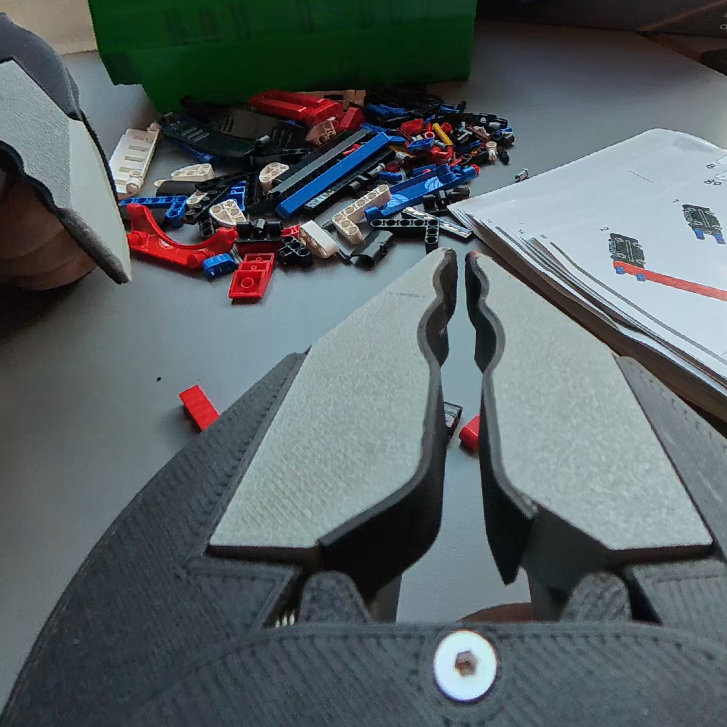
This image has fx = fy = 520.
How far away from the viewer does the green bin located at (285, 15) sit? roughly 38.4 centimetres
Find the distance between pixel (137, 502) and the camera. roughly 7.9 centimetres
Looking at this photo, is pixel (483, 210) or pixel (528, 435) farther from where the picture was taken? pixel (483, 210)
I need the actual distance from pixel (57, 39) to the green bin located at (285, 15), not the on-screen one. roughly 276.0 centimetres
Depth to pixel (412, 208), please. roughly 30.7 centimetres
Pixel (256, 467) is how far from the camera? roughly 8.0 centimetres
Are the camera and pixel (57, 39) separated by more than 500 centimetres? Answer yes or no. no
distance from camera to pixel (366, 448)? roughly 8.0 centimetres
